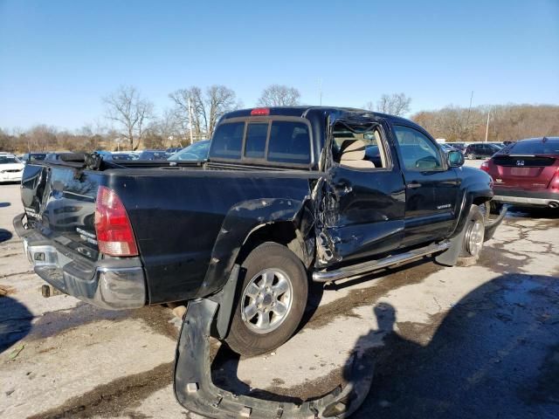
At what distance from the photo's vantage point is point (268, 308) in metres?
3.41

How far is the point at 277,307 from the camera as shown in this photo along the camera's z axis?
3.47 metres

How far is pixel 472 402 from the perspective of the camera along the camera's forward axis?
9.16 feet

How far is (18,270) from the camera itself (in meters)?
5.48

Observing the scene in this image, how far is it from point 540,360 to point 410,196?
1.97 metres

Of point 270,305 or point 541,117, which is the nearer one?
point 270,305

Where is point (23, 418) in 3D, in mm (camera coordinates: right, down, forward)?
(-1577, 1287, 2549)

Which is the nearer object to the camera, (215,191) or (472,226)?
(215,191)

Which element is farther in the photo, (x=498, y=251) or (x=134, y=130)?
(x=134, y=130)

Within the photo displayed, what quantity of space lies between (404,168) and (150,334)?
123 inches

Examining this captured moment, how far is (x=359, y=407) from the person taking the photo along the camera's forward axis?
2.67 m

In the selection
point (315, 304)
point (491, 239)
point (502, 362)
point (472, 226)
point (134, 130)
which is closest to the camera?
point (502, 362)

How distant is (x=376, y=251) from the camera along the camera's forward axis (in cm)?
435

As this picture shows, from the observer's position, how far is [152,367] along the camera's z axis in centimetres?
320

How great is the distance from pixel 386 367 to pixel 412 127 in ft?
9.62

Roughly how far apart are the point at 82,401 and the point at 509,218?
1004 cm

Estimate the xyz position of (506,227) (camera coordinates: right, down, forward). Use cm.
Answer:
(487, 38, 890)

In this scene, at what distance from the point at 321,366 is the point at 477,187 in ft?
12.6

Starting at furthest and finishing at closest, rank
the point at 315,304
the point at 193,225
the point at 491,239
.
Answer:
the point at 491,239, the point at 315,304, the point at 193,225

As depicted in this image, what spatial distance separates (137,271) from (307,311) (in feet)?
7.02

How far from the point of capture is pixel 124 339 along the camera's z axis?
364 cm

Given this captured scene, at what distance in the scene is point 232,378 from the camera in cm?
306

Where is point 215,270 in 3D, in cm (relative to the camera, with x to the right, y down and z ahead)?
(-46, 44, 297)
